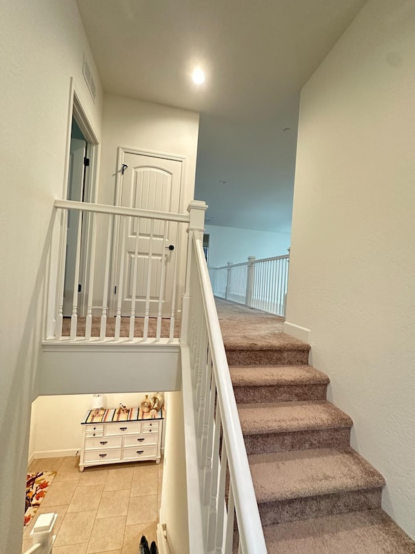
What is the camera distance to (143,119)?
10.1 feet

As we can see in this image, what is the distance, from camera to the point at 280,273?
12.7 ft

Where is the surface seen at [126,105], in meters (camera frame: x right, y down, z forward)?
(-0.94, -1.99, 3.03)

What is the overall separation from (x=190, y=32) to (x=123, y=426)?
195 inches

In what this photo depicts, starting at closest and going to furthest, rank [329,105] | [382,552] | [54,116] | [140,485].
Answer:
[382,552]
[54,116]
[329,105]
[140,485]

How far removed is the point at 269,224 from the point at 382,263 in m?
6.97

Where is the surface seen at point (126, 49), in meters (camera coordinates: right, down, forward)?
(-0.72, -2.02, 2.33)

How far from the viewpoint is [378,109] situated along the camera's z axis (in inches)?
65.1

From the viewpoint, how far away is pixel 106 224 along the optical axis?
296 centimetres

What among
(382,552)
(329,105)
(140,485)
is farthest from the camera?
(140,485)

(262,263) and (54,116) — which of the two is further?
(262,263)

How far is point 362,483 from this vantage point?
1.33 meters

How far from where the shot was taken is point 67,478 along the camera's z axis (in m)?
3.77

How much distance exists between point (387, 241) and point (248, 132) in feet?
9.00

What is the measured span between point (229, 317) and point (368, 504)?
2.40 metres

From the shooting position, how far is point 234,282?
643 cm

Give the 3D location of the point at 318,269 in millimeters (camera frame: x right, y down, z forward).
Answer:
(915, -60, 2114)

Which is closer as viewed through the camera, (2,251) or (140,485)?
(2,251)

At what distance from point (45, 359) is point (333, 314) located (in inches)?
80.4

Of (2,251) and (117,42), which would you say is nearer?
(2,251)

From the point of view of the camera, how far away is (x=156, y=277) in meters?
3.04

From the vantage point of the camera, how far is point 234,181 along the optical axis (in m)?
5.22

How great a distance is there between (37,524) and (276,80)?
4.25 m
